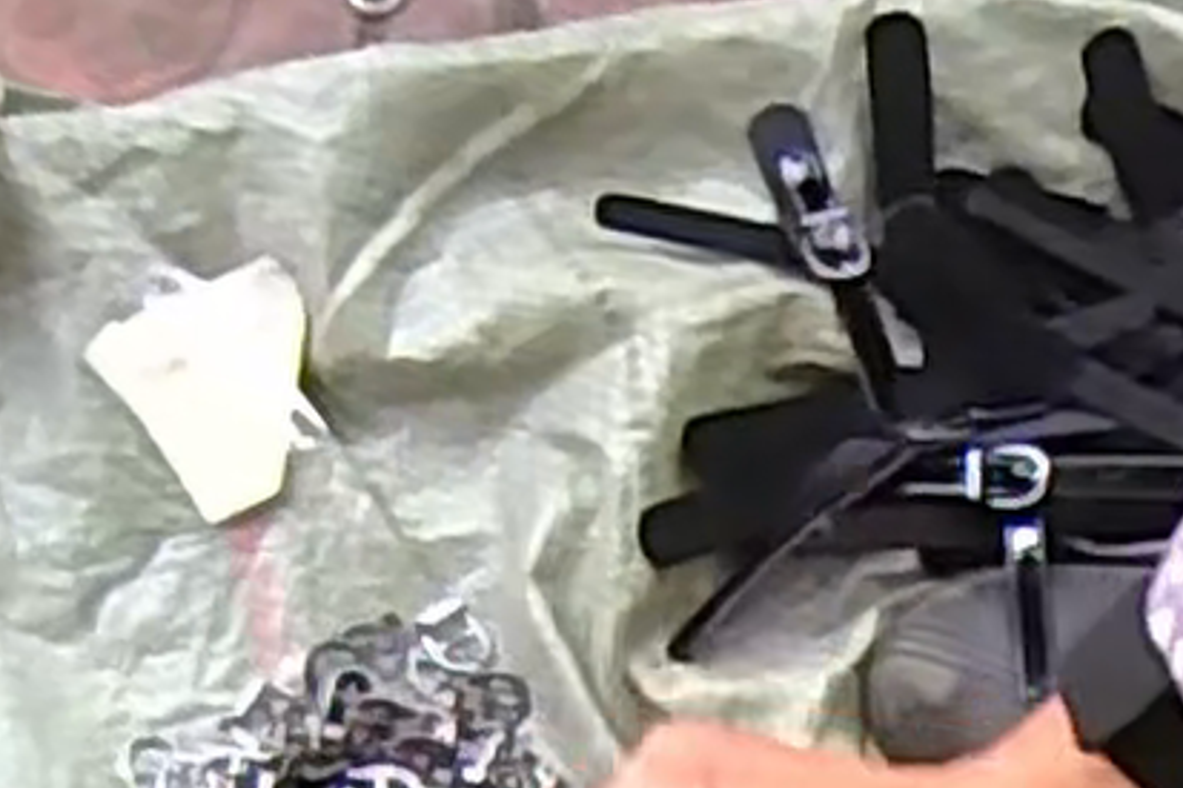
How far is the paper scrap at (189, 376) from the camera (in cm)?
58.1
